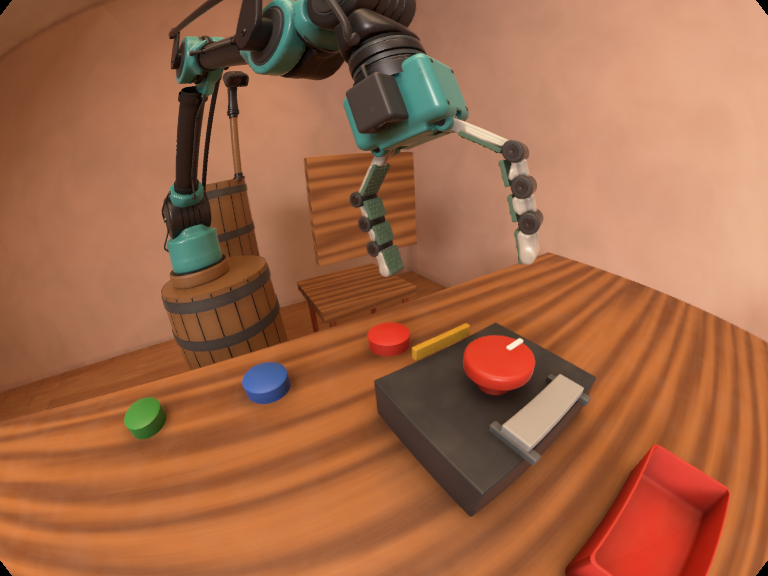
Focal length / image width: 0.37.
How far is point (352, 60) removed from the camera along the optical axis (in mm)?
165

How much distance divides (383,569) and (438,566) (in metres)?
0.04

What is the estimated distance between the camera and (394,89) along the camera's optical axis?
0.511 ft

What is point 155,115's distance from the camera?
120.8 centimetres

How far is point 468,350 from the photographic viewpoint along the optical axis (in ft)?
0.79

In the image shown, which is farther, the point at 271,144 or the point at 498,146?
the point at 271,144

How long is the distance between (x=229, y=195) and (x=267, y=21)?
3.010ft

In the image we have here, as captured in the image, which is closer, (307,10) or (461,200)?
(307,10)

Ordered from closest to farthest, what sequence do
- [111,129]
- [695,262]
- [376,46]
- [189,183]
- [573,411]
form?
[376,46]
[573,411]
[189,183]
[695,262]
[111,129]

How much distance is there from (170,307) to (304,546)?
2.372 feet

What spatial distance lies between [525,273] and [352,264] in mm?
1886

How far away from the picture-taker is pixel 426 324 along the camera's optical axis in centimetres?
44.7

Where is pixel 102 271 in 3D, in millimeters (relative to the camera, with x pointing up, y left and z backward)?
(118, 2017, -1315)

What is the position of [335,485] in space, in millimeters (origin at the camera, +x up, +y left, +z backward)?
(-173, 42, -204)

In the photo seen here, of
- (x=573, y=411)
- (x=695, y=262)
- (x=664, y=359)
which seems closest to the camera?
(x=573, y=411)

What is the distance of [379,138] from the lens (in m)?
0.19

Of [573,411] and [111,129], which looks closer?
[573,411]

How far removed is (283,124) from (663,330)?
223.4cm

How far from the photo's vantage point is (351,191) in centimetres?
89.7

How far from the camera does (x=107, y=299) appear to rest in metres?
1.38

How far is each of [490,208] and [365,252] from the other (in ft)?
3.68

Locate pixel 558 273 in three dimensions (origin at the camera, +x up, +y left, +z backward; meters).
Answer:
(0.036, -0.427, -0.604)

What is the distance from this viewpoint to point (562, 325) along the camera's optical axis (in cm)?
40.4
